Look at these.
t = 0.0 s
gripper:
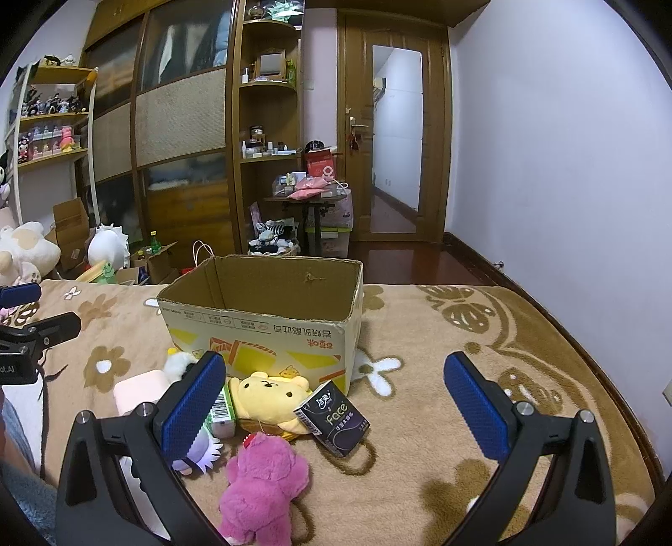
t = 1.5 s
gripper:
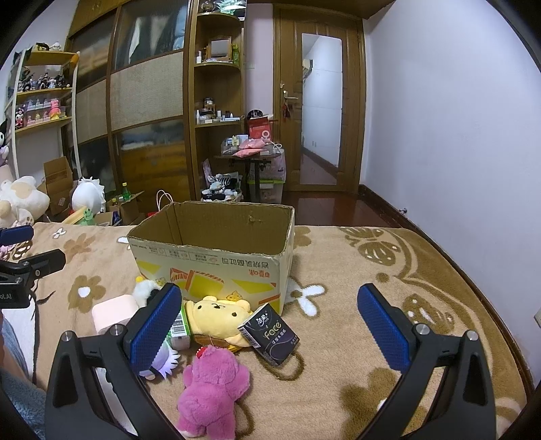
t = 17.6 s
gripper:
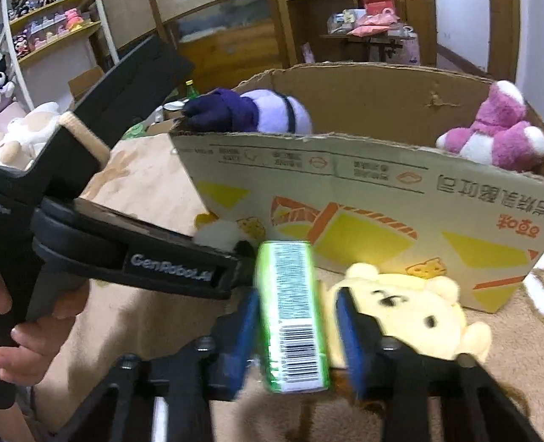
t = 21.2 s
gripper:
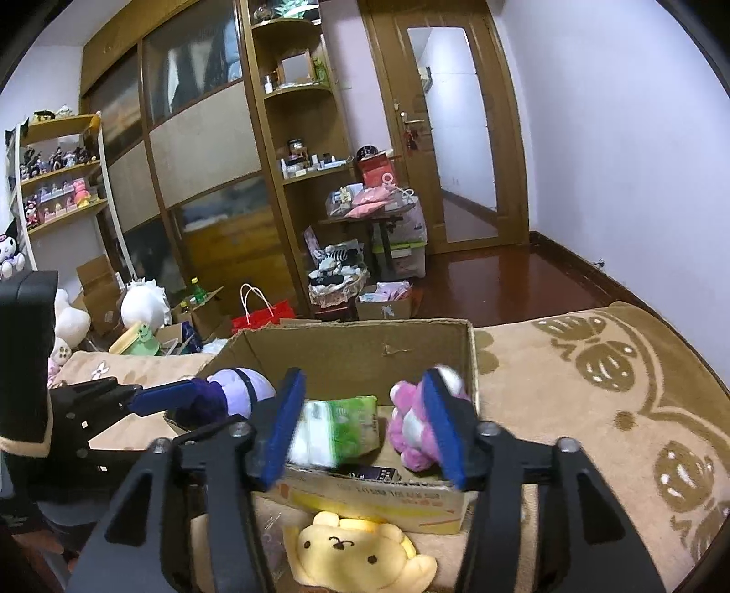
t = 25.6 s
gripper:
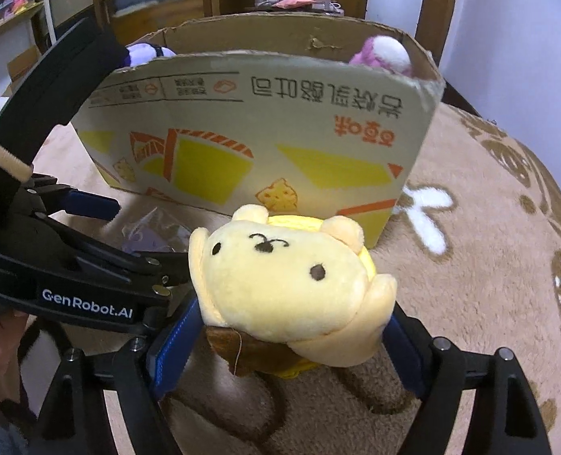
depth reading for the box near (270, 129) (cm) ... 10
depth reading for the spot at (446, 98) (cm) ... 137
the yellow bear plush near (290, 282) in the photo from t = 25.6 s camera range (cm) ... 9
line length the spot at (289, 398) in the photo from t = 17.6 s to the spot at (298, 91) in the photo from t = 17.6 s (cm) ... 26
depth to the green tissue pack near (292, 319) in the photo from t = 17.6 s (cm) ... 11
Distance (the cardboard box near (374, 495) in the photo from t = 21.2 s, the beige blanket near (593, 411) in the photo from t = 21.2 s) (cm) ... 24
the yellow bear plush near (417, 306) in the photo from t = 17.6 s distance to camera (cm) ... 11
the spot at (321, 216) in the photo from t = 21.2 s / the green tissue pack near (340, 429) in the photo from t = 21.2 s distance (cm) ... 136
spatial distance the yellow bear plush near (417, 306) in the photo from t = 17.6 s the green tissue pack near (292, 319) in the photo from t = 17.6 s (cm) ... 6
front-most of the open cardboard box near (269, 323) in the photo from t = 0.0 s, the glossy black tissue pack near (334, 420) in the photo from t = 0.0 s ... glossy black tissue pack
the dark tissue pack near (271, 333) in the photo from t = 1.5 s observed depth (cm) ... 21
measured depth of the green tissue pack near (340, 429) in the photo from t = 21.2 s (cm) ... 21
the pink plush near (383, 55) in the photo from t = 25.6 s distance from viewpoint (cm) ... 9
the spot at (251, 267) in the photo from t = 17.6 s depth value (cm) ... 18
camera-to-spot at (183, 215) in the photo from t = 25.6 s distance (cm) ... 17
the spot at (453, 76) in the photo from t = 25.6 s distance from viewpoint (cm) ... 125
